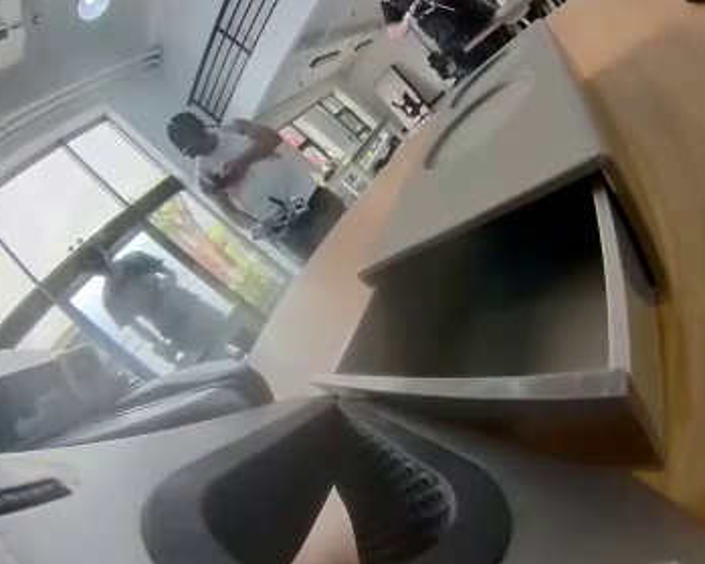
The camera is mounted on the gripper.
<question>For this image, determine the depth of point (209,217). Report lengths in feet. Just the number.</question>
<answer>18.9</answer>
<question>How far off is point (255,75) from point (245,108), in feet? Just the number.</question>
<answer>2.6</answer>
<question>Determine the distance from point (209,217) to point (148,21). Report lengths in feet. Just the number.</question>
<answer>15.0</answer>
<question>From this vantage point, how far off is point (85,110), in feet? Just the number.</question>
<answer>13.8</answer>
